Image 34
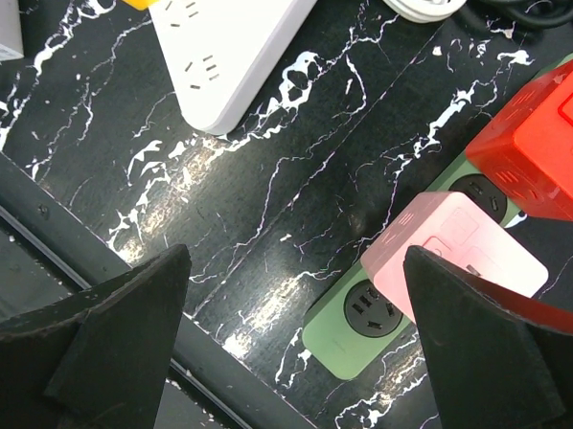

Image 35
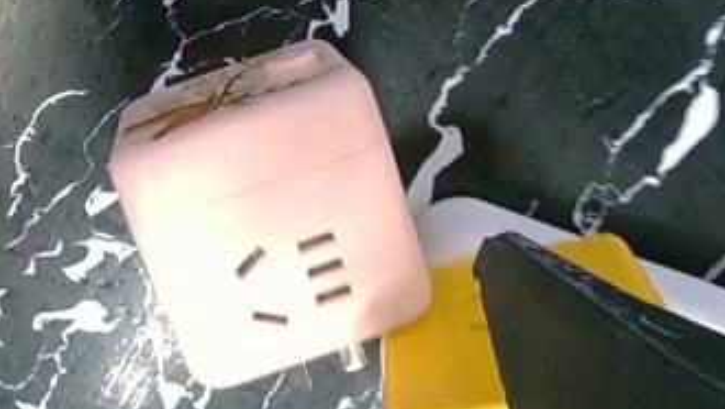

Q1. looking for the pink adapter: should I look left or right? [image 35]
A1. left

